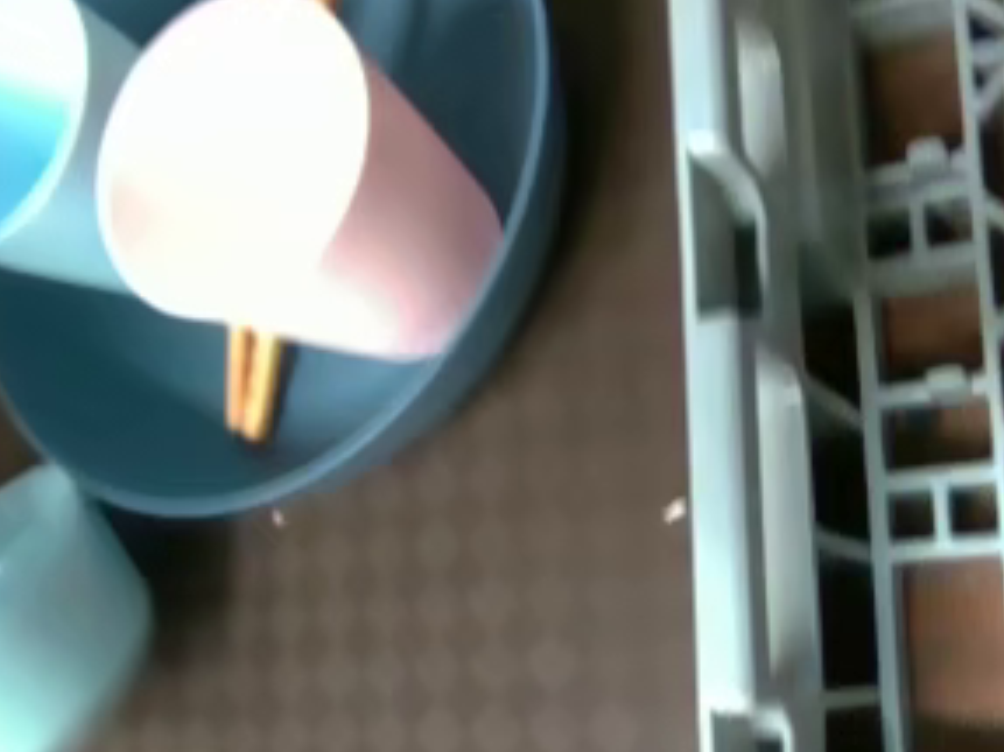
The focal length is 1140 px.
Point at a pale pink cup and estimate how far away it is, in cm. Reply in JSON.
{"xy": [302, 222], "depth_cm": 24.9}
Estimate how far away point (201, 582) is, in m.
0.357
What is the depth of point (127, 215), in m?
0.269
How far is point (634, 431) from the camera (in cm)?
30.0
